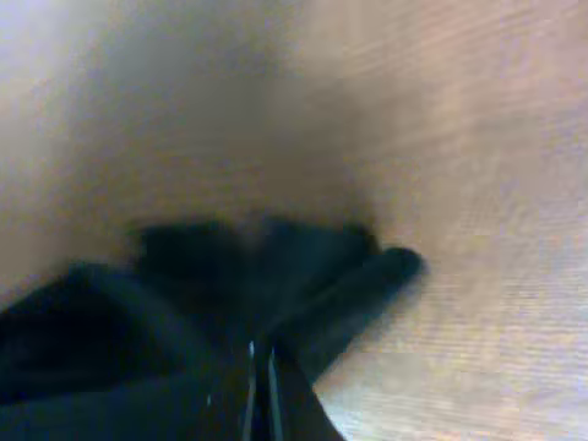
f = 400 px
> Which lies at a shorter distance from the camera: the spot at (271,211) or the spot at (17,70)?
the spot at (271,211)
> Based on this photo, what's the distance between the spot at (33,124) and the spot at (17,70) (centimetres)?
4.4 cm
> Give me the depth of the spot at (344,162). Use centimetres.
15.3 cm
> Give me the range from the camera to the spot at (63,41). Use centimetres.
23.7 cm
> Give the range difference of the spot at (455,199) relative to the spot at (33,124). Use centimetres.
-12.7 cm
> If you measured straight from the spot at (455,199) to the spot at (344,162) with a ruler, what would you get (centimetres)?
4.1 cm
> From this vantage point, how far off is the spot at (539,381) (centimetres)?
12.8 cm
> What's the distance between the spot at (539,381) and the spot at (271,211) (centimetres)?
11.0 cm
